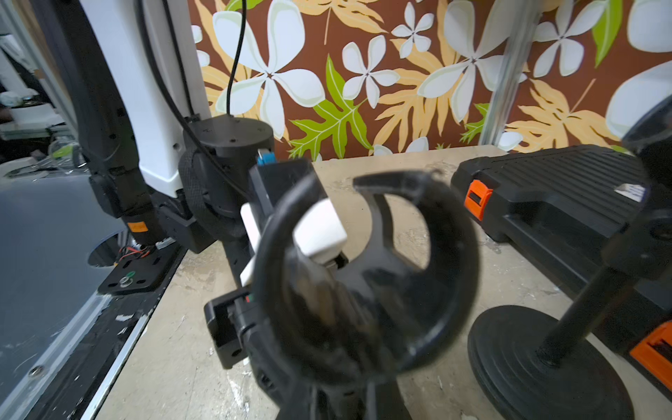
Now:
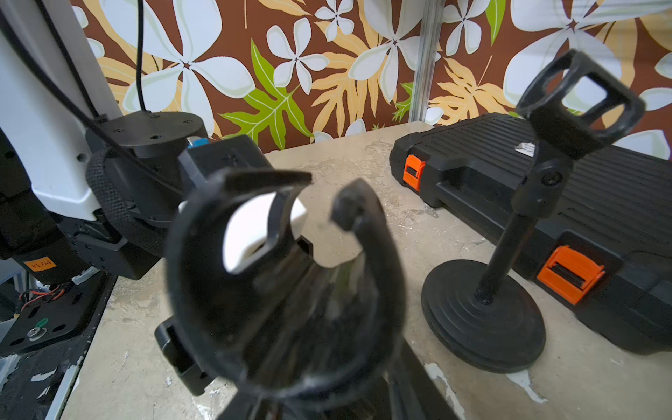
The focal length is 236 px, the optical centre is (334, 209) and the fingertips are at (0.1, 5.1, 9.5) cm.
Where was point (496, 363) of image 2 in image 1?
out of view
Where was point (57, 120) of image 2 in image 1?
[164, 114]
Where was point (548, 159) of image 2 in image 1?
[664, 207]
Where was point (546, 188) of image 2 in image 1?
[656, 243]
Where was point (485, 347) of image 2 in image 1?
[543, 418]
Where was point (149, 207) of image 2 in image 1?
[217, 196]
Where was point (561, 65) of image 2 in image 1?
out of view
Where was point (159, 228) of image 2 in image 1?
[221, 216]
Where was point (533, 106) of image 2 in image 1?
[648, 141]
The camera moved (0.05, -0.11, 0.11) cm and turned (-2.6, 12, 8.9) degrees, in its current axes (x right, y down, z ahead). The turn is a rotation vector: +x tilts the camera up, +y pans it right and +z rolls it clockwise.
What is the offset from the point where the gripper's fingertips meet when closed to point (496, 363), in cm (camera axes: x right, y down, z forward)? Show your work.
Match in image 1: out of view, so can't triangulate
Estimated depth ≈ 20.3 cm
Right of the camera ≈ 14.0 cm
Down from the camera ≈ 12.3 cm
Offset = (right, down, depth) − fingertips = (14.0, 12.3, 20.3) − (0.1, 5.1, 9.5) = (13.9, 7.2, 10.8) cm
Between the fingers? no
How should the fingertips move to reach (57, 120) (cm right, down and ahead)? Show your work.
Match in image 1: (164, 114)
Lens distortion: small
With the camera's turn undone = (164, 114) rotated by (2.6, -12, -8.9) degrees = (51, 118)
Parallax in x = 51 − 57 = -6 px, too small to triangulate
Estimated depth ≈ 14.3 cm
Right of the camera ≈ -16.9 cm
Down from the camera ≈ -5.1 cm
Offset = (right, down, depth) − fingertips = (-16.9, -5.1, 14.3) − (0.1, 5.1, 9.5) = (-17.0, -10.2, 4.8) cm
Between the fingers? no
